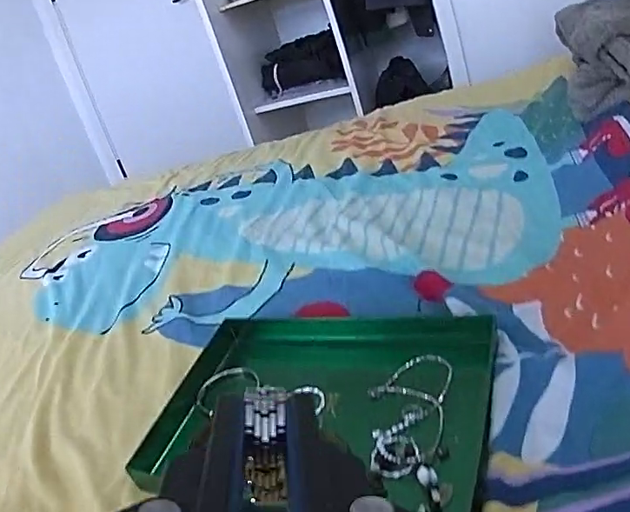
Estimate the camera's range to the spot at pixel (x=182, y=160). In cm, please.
I'd say 254.6 cm.
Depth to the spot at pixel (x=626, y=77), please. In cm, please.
About 67.2 cm from the camera.
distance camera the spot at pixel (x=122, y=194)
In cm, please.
About 133.1 cm.
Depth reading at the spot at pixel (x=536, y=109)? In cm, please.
Roughly 93.2 cm.
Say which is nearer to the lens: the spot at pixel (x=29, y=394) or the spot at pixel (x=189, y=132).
The spot at pixel (x=29, y=394) is the nearer one.
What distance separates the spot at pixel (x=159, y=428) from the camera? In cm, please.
47.6 cm.
